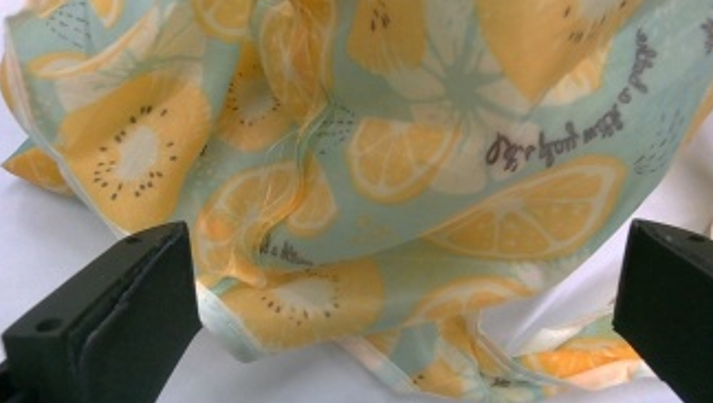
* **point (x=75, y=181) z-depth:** 12 cm
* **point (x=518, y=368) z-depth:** 17 cm
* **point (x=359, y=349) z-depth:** 17 cm
